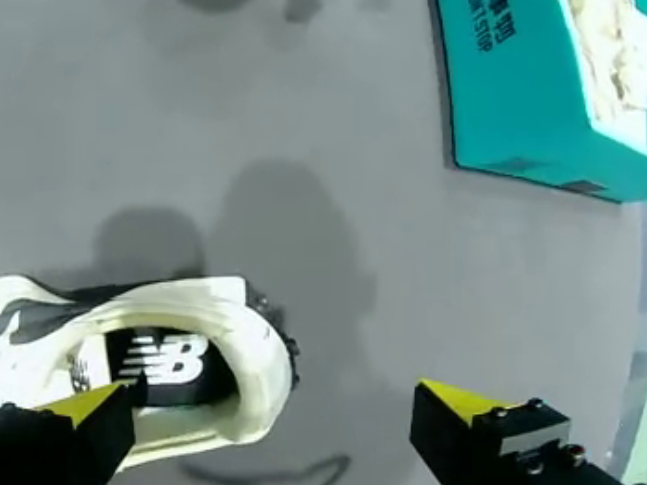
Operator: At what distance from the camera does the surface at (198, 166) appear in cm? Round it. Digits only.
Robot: 25
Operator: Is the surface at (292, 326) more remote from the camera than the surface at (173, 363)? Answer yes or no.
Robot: yes
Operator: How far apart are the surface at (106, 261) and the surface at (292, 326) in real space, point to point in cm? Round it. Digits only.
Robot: 13
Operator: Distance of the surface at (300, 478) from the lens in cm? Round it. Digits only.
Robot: 27
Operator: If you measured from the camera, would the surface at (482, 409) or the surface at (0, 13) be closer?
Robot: surface at (482, 409)
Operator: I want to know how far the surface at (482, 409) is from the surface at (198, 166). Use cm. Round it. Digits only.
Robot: 23
